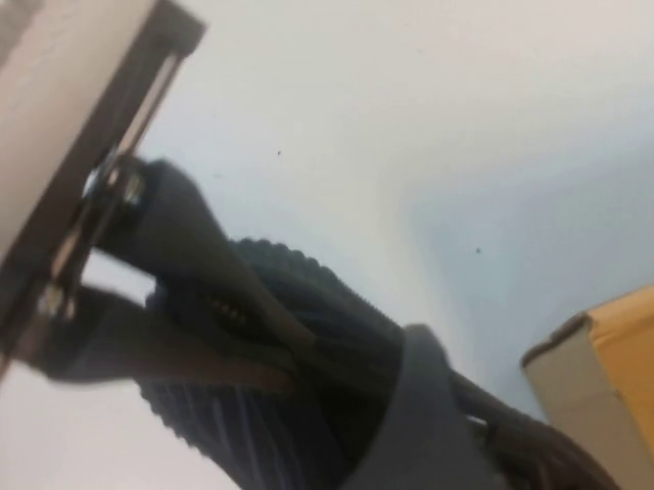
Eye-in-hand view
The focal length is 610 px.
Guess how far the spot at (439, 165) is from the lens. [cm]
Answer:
Estimated at 47.7 centimeters.
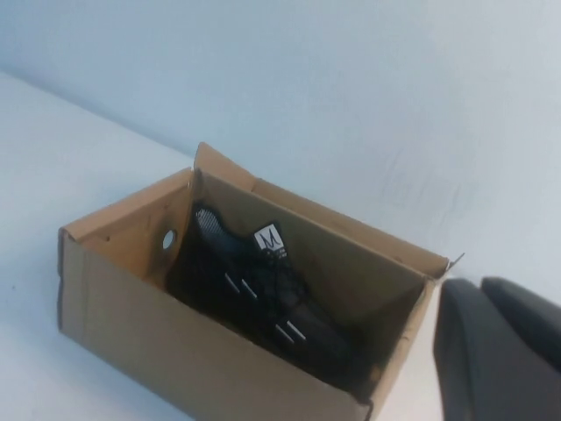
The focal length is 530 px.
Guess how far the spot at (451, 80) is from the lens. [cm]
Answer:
Estimated at 71.6 centimeters.
